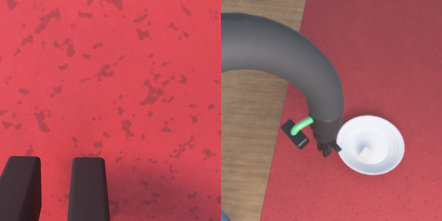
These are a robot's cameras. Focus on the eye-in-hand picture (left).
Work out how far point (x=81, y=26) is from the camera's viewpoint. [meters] 0.134
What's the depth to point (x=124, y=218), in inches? 6.2
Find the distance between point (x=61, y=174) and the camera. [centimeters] 15.1
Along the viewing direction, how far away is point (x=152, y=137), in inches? 5.8
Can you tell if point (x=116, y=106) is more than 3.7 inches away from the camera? Yes.
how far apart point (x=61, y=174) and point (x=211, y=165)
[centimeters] 6.1
